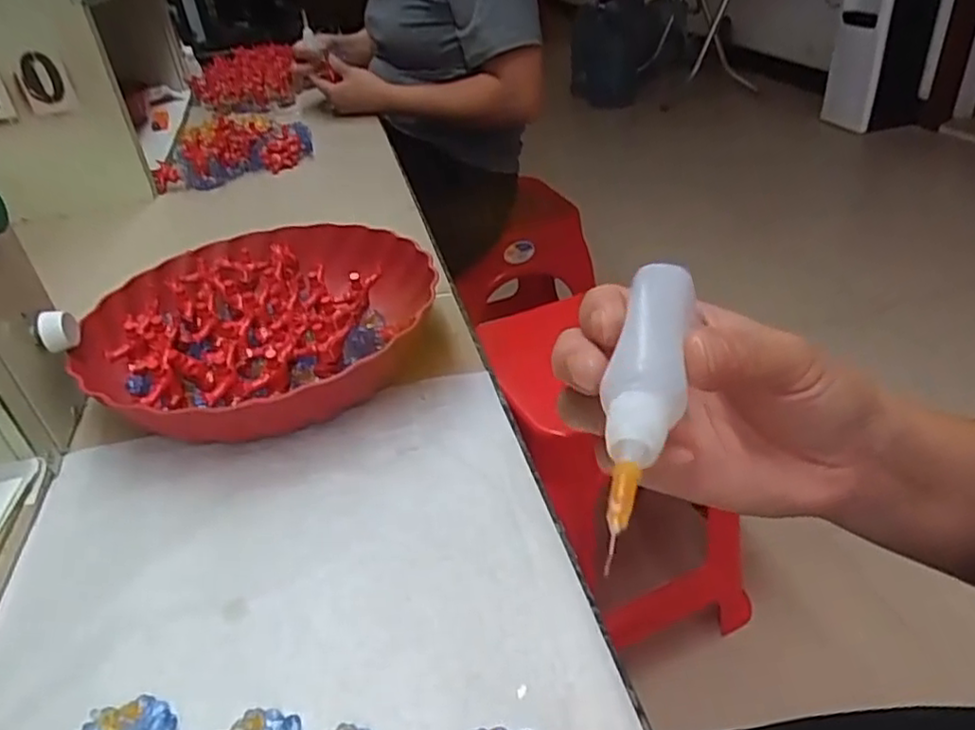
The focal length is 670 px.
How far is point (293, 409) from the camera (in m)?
0.462
